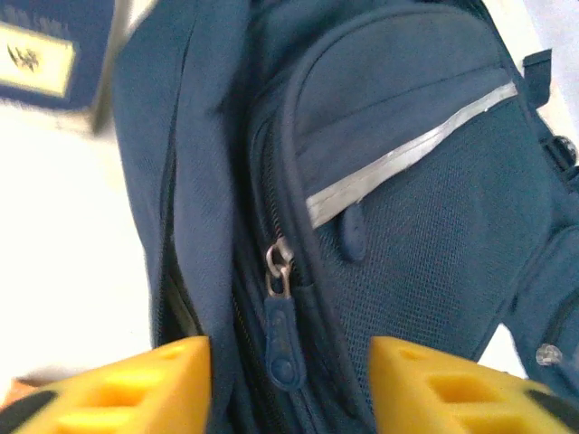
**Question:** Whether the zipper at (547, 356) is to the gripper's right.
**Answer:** Yep.

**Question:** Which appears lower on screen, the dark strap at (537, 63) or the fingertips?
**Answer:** The fingertips.

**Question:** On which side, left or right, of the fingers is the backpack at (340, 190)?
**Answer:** Right.

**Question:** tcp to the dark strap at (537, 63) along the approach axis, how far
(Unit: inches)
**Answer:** 13.1 inches.

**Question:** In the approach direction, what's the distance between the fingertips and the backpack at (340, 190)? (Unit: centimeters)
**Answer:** 6.8 centimeters.

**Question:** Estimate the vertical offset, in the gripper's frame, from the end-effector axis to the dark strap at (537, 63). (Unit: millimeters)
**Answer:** 60 millimeters up.

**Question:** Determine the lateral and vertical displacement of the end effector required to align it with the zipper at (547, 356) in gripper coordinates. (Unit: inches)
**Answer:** 6.2 inches right; 3.8 inches down.

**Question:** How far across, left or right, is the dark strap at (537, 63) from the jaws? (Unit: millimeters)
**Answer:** 261 millimeters right.

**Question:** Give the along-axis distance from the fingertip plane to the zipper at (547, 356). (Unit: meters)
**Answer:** 0.088 meters.

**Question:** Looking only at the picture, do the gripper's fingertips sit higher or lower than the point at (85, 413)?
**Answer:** Higher.

